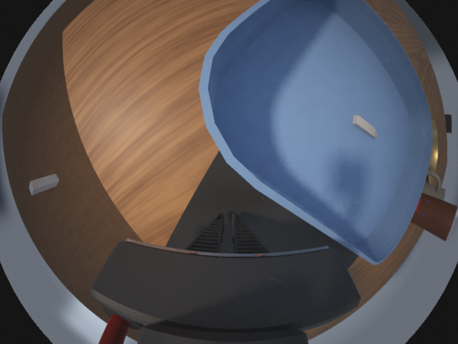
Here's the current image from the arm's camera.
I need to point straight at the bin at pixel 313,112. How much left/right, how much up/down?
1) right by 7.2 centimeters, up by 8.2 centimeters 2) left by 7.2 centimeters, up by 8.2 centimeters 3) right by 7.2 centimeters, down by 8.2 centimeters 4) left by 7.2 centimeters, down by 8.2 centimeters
1)
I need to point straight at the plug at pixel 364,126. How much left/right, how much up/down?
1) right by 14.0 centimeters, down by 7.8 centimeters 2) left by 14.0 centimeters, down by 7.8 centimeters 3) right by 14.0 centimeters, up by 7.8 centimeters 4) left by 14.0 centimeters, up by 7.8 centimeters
3)
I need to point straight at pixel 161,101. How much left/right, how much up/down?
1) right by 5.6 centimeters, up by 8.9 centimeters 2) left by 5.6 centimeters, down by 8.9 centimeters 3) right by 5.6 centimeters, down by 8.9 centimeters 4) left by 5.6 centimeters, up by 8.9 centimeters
4)
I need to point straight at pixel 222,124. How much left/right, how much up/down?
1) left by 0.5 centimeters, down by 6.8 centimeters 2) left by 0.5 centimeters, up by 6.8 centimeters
2)
